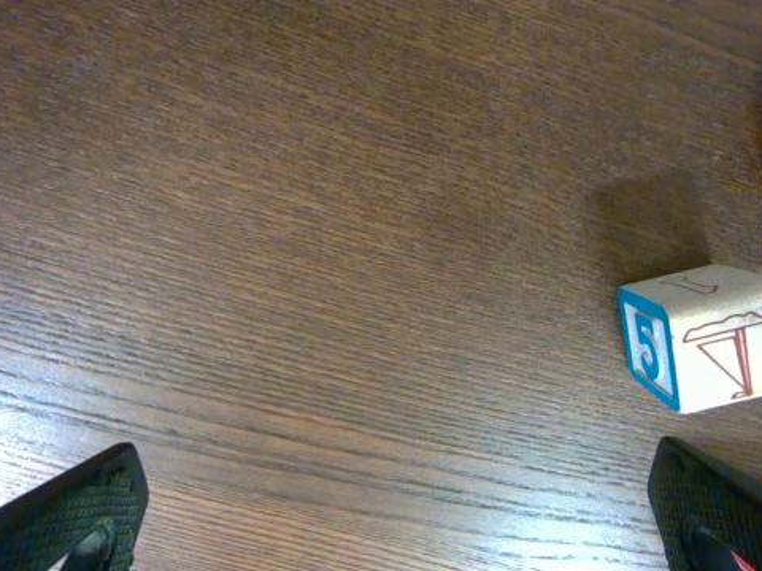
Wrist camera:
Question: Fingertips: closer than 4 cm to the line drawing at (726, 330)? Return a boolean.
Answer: false

